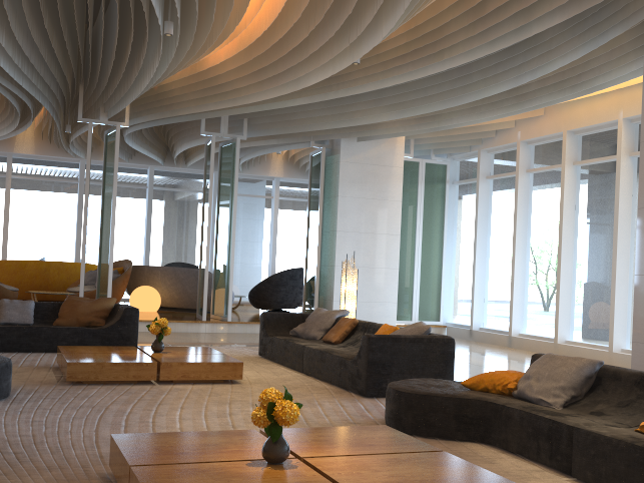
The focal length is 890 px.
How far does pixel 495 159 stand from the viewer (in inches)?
630

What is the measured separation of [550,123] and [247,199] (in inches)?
432

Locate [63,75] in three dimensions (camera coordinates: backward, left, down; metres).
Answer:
(-14.37, 3.97, -2.56)

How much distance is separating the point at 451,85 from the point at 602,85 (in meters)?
2.14

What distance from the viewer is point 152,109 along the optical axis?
14976 millimetres

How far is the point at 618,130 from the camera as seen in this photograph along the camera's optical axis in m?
12.3

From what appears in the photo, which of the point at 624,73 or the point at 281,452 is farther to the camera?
the point at 624,73

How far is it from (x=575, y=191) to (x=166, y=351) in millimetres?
7076

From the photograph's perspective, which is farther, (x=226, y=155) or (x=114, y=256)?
(x=114, y=256)

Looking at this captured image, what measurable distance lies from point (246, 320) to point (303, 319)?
4827mm

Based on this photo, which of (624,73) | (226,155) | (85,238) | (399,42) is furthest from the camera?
(226,155)

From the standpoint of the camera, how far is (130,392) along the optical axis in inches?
315

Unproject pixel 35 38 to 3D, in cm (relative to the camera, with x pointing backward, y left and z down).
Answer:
(-1120, 342, -244)

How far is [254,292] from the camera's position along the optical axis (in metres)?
19.1

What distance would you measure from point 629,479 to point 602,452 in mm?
258

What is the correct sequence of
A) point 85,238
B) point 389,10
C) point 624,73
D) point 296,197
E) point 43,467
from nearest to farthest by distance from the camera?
point 43,467, point 389,10, point 624,73, point 85,238, point 296,197

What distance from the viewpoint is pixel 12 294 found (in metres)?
16.7

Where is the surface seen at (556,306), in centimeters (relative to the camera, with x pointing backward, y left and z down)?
(-1348, -363, 100)

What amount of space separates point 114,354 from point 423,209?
9.03m

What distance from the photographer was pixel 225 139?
16.9m

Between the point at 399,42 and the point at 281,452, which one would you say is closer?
the point at 281,452

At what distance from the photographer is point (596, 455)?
4.76 meters

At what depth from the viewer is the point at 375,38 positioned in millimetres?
9225
